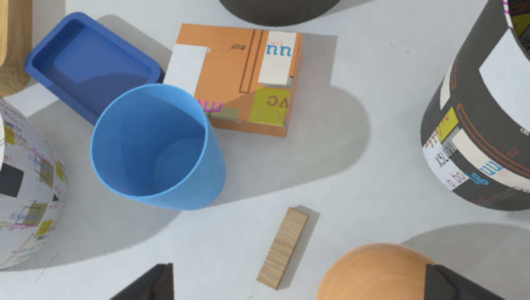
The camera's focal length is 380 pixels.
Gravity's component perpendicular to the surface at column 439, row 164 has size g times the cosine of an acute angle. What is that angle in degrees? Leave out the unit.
89
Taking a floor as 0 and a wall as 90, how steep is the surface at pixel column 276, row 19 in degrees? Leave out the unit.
80
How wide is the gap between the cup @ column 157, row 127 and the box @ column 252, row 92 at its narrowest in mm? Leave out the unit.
9
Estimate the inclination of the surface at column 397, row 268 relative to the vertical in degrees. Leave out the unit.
53
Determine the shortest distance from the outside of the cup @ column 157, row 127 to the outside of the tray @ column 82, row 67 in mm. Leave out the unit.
33
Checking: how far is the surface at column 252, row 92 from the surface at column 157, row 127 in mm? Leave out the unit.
67
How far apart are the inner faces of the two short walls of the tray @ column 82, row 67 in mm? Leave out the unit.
95
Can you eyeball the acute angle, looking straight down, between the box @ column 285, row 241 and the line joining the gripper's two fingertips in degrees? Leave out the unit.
65
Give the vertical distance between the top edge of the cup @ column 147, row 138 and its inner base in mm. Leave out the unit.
66
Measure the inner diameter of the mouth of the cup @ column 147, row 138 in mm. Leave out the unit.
63
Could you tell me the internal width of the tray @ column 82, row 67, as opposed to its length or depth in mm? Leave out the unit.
53
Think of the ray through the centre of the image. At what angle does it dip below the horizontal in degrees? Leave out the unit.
69
